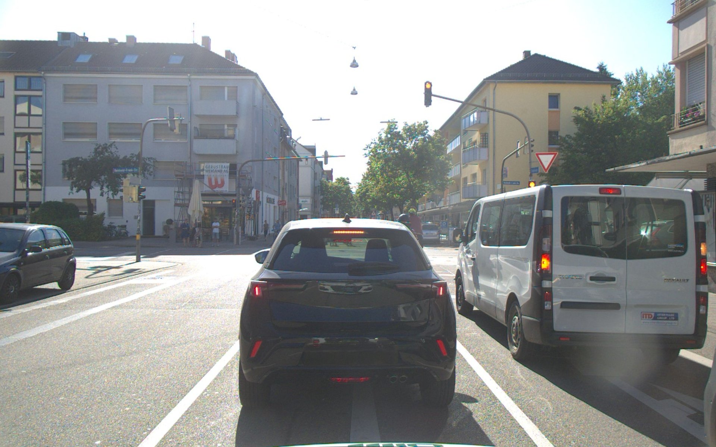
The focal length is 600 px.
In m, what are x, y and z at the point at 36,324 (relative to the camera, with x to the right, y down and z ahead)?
(-4.98, 1.52, 9.17)

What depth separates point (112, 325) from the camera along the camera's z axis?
8898 mm

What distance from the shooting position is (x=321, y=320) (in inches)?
177

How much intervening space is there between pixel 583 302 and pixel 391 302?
2.67 m

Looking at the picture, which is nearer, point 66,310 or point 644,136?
point 66,310

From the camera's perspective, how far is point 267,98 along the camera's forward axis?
5365 cm

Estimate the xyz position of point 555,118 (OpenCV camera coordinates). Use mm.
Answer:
(15033, -7614, 47282)

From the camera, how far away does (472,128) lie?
166 ft

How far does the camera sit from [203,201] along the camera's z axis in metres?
49.7

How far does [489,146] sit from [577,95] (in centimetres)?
788

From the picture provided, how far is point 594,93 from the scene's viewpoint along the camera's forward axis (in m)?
47.3

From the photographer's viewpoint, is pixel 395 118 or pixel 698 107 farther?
pixel 395 118

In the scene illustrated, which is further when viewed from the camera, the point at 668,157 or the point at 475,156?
the point at 475,156

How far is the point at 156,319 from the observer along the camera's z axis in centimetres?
950

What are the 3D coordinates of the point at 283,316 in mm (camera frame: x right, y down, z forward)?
(-604, 689, 4502)

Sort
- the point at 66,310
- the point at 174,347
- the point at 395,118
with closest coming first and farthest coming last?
the point at 174,347 < the point at 66,310 < the point at 395,118

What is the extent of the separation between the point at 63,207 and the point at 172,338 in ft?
124

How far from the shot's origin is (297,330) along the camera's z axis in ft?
14.8

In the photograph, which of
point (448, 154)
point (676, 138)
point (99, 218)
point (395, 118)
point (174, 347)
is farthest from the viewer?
point (448, 154)

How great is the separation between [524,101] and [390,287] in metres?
45.4

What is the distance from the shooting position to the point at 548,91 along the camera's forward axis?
47.2m

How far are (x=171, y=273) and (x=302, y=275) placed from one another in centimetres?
1497

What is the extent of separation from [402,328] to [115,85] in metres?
47.5
